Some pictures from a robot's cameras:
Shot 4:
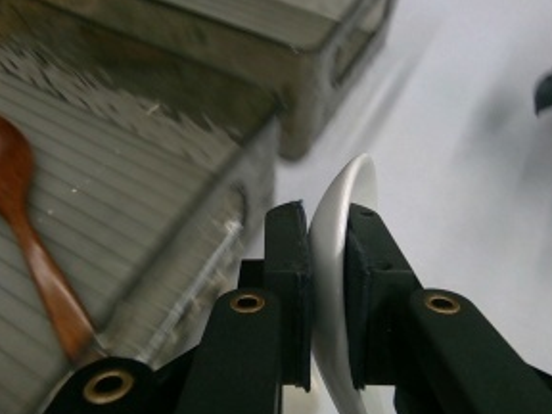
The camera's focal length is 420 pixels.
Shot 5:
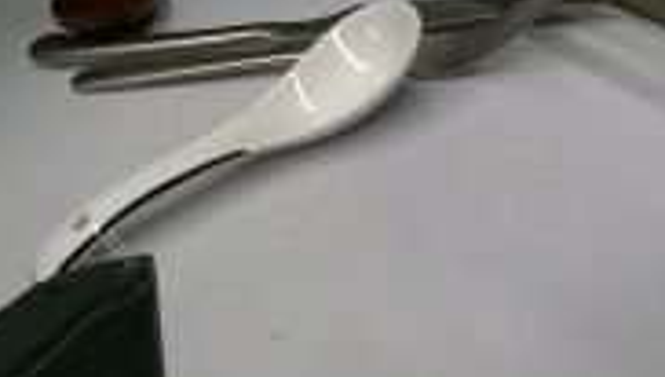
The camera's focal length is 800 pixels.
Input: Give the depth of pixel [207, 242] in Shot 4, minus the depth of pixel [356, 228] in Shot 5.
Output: -0.053 m
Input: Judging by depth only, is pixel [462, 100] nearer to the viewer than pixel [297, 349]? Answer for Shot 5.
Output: no
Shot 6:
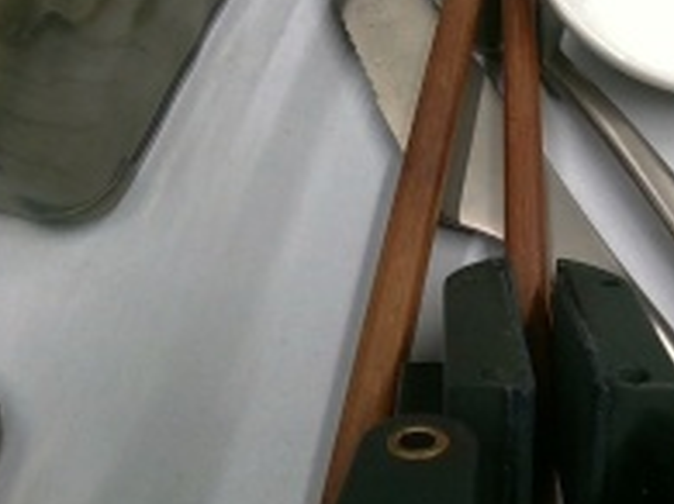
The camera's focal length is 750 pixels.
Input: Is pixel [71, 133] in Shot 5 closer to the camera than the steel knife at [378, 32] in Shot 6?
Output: no
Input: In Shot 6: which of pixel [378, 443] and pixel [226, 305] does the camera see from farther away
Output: pixel [226, 305]
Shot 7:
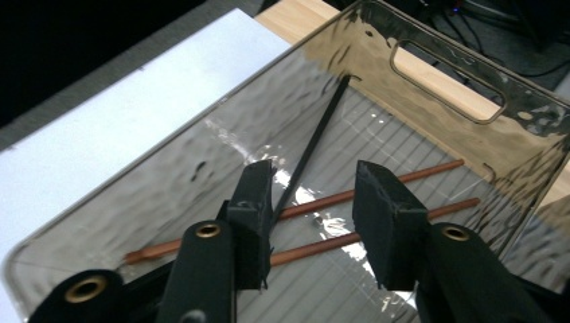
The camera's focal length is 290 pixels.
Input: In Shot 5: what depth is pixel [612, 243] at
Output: 0.184 m
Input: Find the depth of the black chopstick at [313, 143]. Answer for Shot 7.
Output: 0.237 m
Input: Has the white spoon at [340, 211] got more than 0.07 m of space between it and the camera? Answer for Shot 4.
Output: yes
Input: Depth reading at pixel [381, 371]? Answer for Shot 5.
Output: 0.179 m
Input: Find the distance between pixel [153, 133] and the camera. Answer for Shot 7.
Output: 0.252 m
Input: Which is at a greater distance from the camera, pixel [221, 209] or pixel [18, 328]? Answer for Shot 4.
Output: pixel [18, 328]
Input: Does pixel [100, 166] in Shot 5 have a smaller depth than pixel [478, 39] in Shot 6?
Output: no
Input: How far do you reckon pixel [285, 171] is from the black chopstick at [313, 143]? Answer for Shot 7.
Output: 0.033 m
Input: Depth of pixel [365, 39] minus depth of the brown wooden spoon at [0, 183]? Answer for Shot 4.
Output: 0.039 m
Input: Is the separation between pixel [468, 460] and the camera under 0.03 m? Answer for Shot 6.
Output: no
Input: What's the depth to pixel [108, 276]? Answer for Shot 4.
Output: 0.204 m
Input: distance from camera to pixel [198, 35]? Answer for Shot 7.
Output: 0.307 m
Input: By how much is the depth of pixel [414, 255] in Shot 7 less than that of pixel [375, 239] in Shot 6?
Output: 0.055 m
